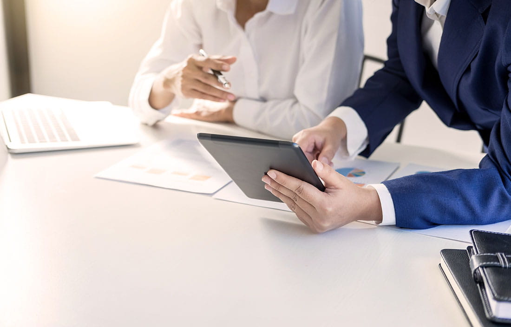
What depth does the camera see the shirt cuff at column 351, row 132 at?
The depth is 1.76 metres.
Give the depth of the surface at column 27, row 259 relative to the camera.
That's 1.33 metres.
Checking: how far is the tablet at column 258, row 161 from the pen at column 216, row 72?
It's about 0.50 metres.
